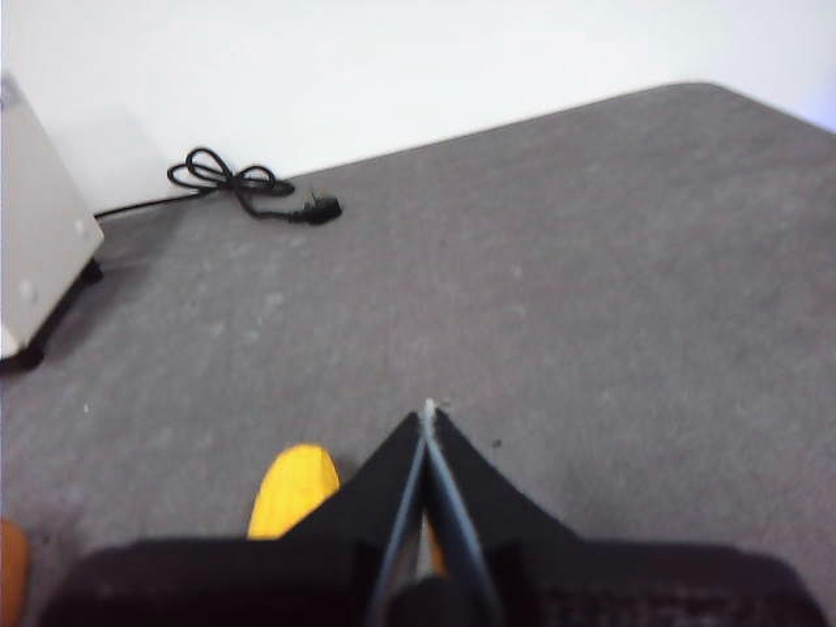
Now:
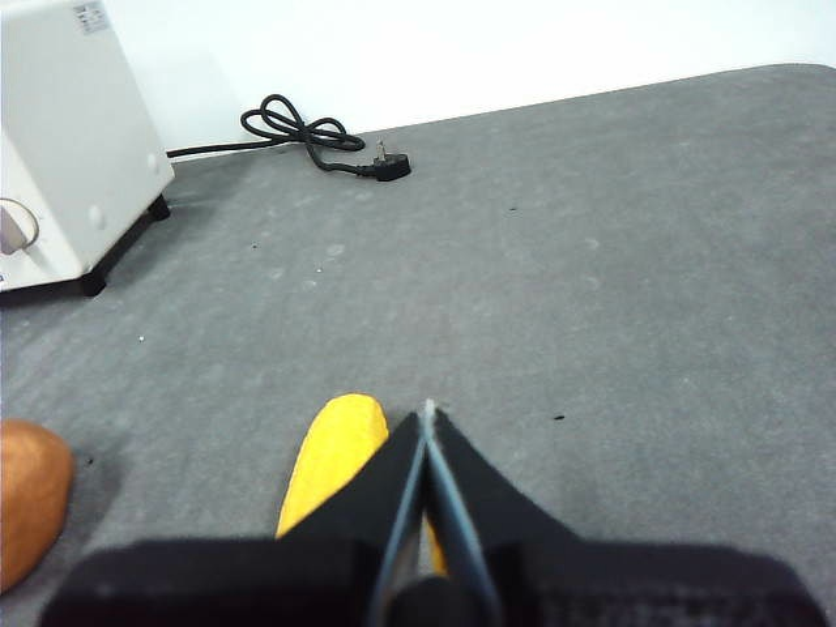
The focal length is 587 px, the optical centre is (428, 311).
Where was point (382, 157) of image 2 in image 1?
[312, 201]
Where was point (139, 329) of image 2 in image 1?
[82, 399]
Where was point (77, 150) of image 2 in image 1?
[3, 227]
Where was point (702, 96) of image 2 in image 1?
[606, 120]
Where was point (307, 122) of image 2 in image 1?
[235, 171]
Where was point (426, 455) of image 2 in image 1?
on the gripper
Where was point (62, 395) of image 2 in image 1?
[9, 476]
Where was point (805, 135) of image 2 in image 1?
[698, 152]
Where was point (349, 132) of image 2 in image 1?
[278, 177]
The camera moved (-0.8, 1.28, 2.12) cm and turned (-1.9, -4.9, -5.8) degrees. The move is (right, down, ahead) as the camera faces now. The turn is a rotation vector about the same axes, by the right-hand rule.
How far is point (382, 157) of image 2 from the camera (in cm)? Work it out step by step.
Same point in image 1: (312, 201)
Lens distortion: small
With the camera's turn undone = (312, 201) rotated by (1.9, 4.9, 5.8) degrees = (375, 174)
Shift in y = 174 - 157 = 17 px
Pixels from centre = 174 - 311 = -137 px
Depth = (focal length × move down - pixels from centre × move ahead) / shift = (587 × 1.28 - (-137) × 2.12) / 17 = (751.36 - (-290.44)) / 17 = 1041.8 / 17 = 61.3 cm
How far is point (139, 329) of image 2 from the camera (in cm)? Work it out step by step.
Same point in image 1: (82, 399)
Lens distortion: small
With the camera's turn undone = (82, 399) rotated by (1.9, 4.9, 5.8) degrees = (142, 345)
Shift in y = 345 - 329 = 16 px
Pixels from centre = 345 - 311 = 34 px
Depth = (focal length × move down - pixels from centre × move ahead) / shift = (587 × 1.28 - 34 × 2.12) / 16 = (751.36 - 72.08) / 16 = 679.28 / 16 = 42.5 cm
